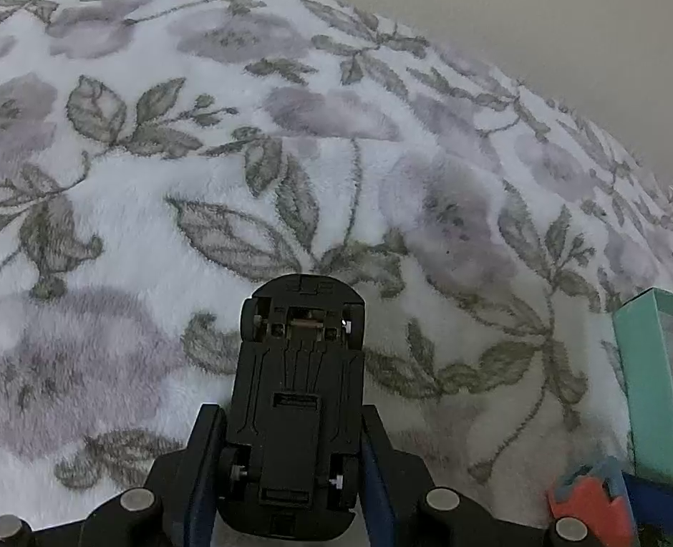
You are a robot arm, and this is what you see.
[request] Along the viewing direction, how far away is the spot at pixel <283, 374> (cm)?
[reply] 10.9 cm.
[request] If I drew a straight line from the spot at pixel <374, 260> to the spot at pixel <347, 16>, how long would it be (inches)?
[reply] 7.7 in.
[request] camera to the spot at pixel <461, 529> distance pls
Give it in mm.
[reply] 68 mm.
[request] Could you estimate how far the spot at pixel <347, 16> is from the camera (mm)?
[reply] 265 mm.
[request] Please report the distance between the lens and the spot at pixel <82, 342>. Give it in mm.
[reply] 115 mm.
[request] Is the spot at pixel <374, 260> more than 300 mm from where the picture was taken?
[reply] Nope.
